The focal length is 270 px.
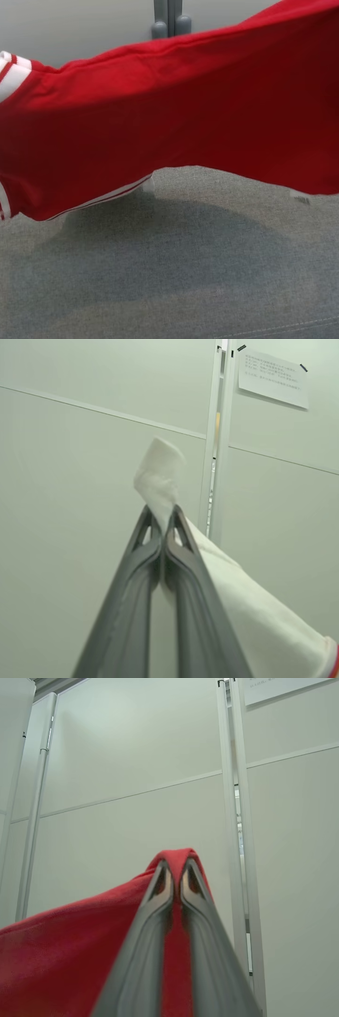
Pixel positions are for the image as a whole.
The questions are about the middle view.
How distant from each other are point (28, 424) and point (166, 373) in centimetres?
49.5

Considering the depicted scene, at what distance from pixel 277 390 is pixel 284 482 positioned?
39.2 cm

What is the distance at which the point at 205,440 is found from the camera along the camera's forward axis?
0.888 m

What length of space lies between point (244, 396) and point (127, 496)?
1.978 feet

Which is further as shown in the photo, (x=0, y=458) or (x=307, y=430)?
(x=307, y=430)

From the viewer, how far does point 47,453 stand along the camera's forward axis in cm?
71.6

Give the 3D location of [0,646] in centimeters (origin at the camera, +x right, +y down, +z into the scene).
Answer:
(-38.3, 31.5, 58.6)

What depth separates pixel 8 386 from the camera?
2.433ft

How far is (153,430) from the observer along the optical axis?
82.1cm

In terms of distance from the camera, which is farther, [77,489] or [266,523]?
[266,523]

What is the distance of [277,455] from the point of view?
95.4 cm

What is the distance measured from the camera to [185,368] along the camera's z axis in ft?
3.110

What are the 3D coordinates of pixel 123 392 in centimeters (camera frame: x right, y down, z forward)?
(-15.0, -38.0, 84.6)

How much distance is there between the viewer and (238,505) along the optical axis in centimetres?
85.2

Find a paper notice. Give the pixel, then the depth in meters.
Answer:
[273,379], 1.037 meters

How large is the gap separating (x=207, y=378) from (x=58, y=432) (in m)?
0.573

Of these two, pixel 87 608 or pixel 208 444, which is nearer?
pixel 87 608

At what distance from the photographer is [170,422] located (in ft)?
2.851
